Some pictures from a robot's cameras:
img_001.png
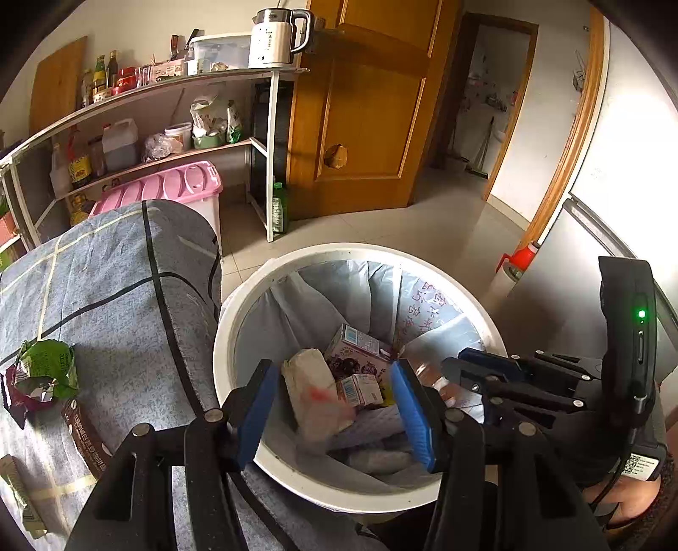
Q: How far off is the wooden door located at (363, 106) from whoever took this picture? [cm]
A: 93.3 cm
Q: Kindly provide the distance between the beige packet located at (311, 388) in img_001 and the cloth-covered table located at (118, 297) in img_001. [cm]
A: 20.5 cm
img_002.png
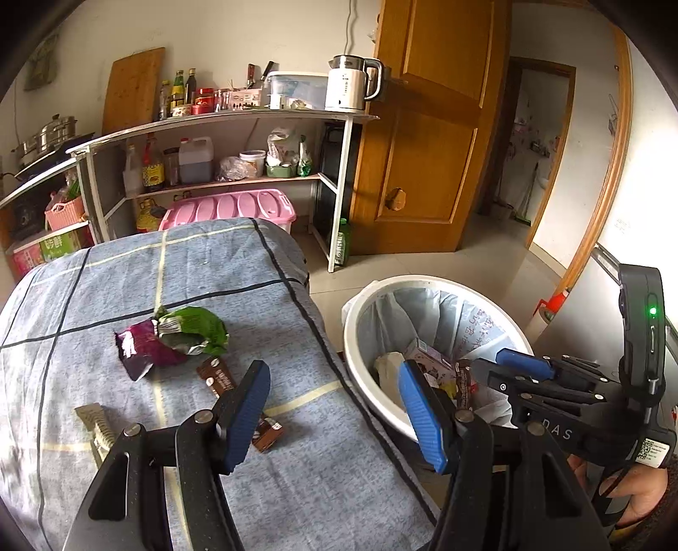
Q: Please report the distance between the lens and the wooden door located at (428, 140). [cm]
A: 104.7 cm
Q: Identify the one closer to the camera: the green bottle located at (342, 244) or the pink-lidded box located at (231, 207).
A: The pink-lidded box
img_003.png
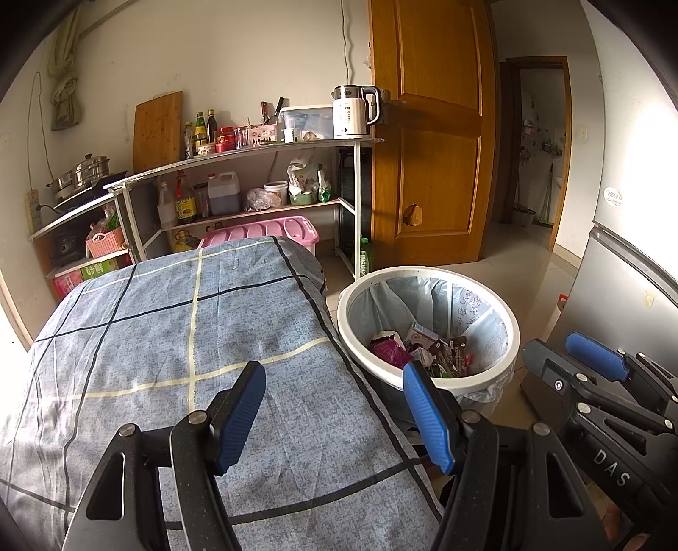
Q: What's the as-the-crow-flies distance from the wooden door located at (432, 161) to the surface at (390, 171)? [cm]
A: 24.7 cm
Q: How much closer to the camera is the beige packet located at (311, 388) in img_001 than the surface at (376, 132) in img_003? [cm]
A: 79.5 cm
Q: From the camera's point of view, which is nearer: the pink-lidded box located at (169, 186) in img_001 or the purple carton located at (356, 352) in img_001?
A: The purple carton
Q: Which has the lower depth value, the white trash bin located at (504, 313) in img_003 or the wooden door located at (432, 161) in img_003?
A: The white trash bin
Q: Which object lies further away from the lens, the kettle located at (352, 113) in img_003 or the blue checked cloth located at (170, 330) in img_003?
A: The kettle
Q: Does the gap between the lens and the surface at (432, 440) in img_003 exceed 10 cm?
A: No
